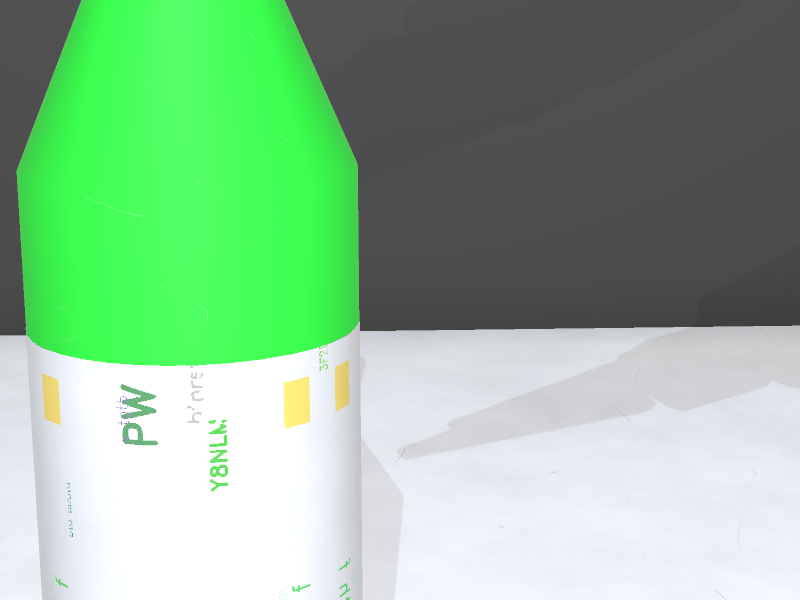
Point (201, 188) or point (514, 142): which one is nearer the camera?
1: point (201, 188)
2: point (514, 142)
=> 1: point (201, 188)
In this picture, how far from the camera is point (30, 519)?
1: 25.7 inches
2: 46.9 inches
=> 1: 25.7 inches
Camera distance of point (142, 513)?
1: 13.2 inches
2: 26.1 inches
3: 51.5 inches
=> 1: 13.2 inches
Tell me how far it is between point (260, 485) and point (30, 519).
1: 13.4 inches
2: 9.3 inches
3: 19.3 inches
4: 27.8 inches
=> 1: 13.4 inches
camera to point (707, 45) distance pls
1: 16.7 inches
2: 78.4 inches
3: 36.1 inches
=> 3: 36.1 inches
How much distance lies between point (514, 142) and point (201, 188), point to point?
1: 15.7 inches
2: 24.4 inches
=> 2: 24.4 inches
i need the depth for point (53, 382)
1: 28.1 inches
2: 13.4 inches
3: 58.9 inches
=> 2: 13.4 inches
